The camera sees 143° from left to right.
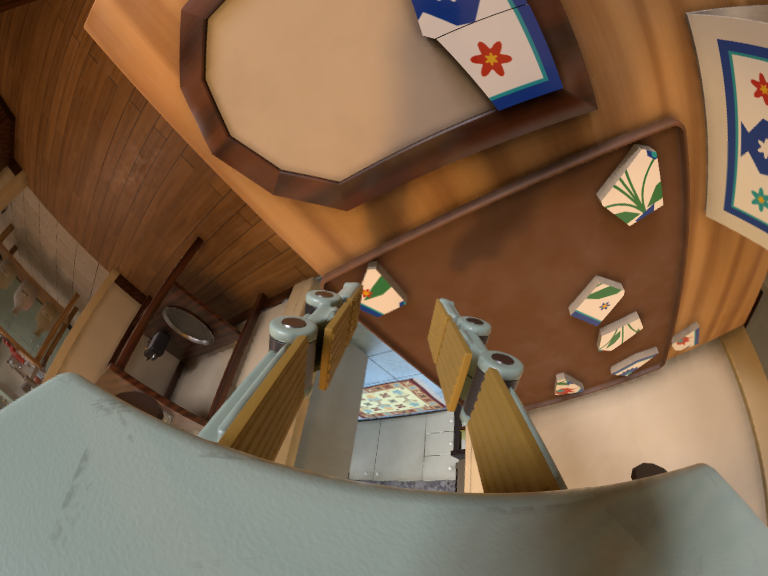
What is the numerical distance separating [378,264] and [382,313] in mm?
61

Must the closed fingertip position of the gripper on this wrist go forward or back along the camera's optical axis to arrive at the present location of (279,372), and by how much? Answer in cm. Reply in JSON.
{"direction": "back", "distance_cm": 11.0}

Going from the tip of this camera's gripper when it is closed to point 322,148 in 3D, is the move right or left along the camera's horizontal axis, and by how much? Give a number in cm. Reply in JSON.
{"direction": "left", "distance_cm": 5.0}

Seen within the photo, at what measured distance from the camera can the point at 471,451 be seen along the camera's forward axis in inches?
20.19

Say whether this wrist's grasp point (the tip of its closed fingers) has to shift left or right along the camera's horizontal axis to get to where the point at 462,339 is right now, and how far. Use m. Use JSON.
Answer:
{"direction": "right", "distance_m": 0.030}

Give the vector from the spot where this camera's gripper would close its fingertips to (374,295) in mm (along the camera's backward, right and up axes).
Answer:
(-100, -17, 16)

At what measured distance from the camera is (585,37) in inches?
4.70

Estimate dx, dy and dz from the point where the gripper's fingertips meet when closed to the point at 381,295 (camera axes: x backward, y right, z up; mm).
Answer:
(-99, -10, 16)

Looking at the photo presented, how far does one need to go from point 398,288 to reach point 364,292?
3.3 centimetres

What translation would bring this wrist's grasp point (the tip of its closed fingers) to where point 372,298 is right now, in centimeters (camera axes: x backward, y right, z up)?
(-10.4, -1.9, 1.3)

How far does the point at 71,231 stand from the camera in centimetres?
135.7

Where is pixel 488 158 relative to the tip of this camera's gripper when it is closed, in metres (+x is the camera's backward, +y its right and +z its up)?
(-0.001, 0.067, 0.116)

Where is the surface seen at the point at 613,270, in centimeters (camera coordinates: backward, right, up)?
(-24.9, 22.9, 1.7)

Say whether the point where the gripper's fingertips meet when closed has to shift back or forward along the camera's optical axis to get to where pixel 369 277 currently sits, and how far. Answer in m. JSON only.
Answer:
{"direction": "forward", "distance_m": 0.083}

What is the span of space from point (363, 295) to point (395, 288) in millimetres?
33

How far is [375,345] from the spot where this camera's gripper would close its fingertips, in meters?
1.614

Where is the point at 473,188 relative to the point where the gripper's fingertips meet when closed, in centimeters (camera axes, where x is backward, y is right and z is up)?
(-2.1, 6.0, 9.9)

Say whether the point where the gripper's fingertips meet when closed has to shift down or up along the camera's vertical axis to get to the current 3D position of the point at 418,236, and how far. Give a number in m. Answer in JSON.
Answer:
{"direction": "up", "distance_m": 0.064}

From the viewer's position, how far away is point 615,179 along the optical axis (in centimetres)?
17.6

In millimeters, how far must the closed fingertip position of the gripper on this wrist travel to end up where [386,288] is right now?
94
